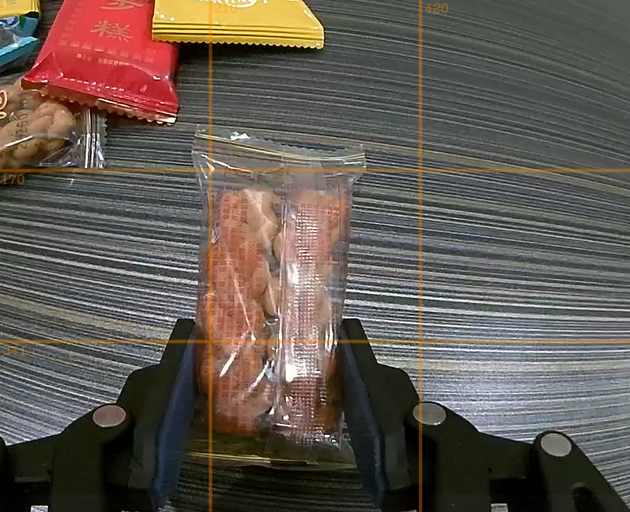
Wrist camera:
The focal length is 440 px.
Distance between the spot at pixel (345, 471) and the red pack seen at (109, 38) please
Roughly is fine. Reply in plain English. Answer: That's roughly 17 cm.
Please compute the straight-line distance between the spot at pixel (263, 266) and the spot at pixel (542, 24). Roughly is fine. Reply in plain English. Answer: 22 cm or so.
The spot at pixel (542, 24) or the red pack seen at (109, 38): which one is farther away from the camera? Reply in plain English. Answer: My answer is the spot at pixel (542, 24).
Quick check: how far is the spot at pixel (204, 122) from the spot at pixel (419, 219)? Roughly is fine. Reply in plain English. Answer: It's about 9 cm.
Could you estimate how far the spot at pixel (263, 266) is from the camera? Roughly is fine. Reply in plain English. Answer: Its depth is about 11 cm.
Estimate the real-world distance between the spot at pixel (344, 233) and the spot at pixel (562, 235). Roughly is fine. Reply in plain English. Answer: I'd say 9 cm.
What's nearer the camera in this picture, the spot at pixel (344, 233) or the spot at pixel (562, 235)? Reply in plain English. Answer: Going with the spot at pixel (344, 233).
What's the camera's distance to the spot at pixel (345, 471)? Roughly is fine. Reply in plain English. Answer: It's roughly 12 cm from the lens.
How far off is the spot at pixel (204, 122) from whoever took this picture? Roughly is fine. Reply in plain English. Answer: Looks like 15 cm.
